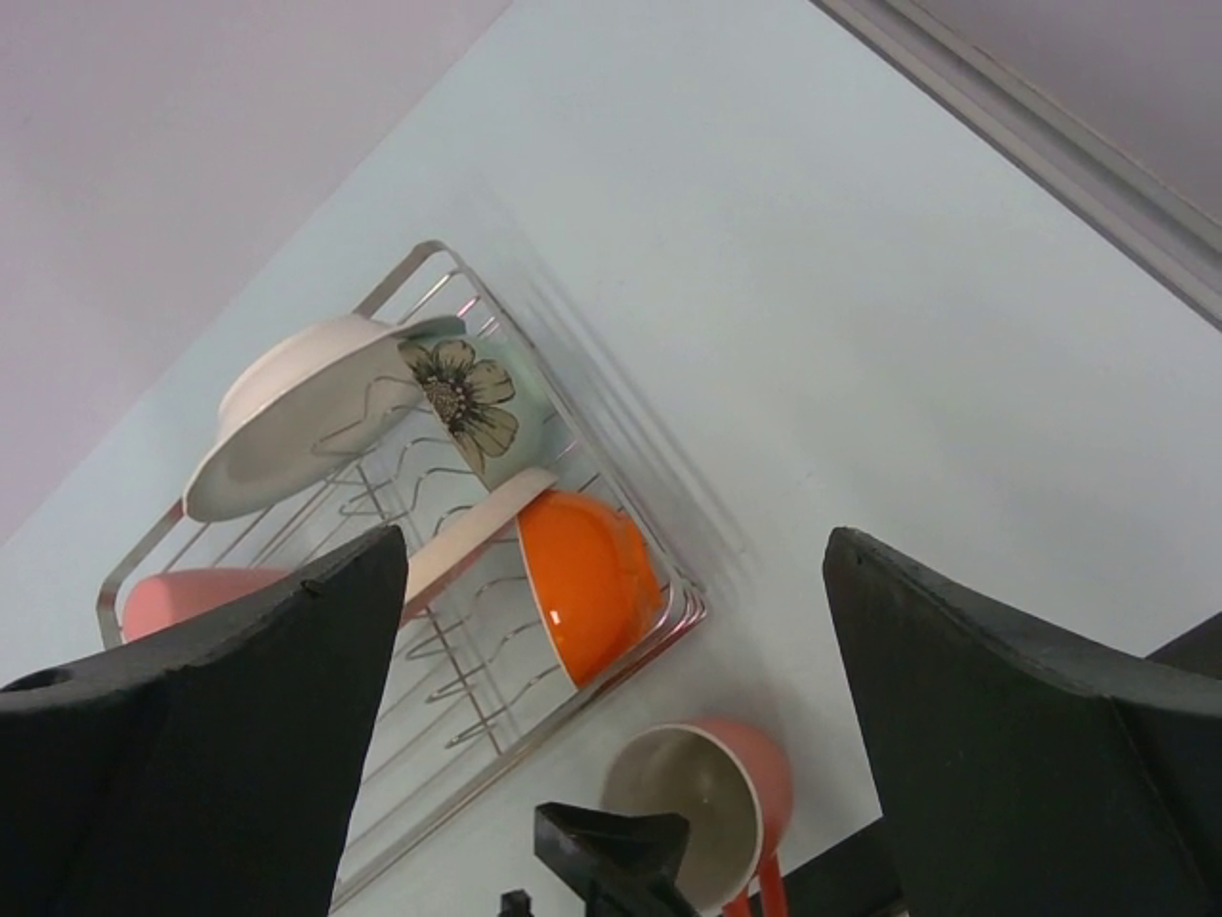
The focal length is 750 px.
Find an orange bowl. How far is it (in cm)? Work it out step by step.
Pixel: (596, 587)
Edges: (561, 491), (620, 654)
Size in pixels = √((620 - 561)² + (654 - 491)²) = 173 px
Actual size ≈ 8.9 cm
Distance from the camera = focal length × actual size / size in pixels = 750 × 8.9 / 173 = 38.6 cm
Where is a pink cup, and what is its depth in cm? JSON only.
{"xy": [176, 597], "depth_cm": 50.3}
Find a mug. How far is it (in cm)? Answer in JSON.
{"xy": [715, 772], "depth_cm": 40.3}
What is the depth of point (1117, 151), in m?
0.425
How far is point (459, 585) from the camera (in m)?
0.548
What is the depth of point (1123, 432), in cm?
38.5
